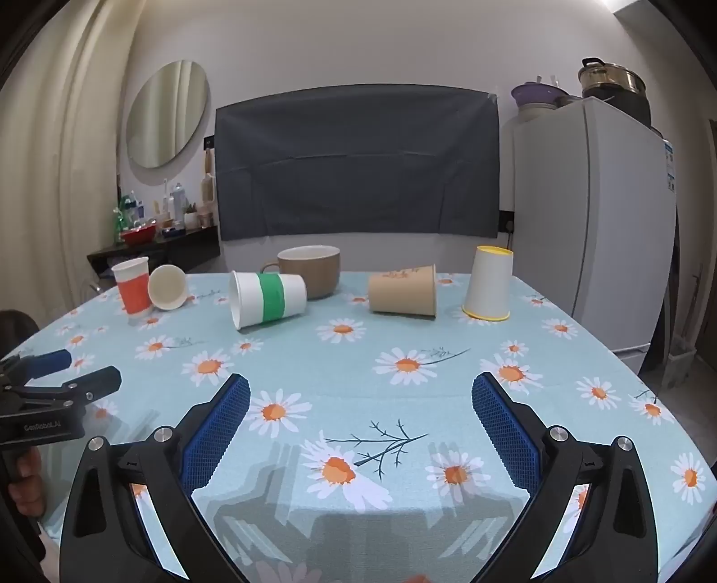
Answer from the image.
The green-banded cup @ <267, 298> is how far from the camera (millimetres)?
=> Approx. 318mm.
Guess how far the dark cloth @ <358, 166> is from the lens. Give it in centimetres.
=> Approx. 95.8cm.
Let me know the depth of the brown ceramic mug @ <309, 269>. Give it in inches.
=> Approx. 15.3in.
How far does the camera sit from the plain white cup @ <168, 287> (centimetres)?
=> Approx. 38.8cm.
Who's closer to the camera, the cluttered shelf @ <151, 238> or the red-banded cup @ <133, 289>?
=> The red-banded cup.
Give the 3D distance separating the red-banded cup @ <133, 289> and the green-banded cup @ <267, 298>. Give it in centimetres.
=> Approx. 25.2cm.
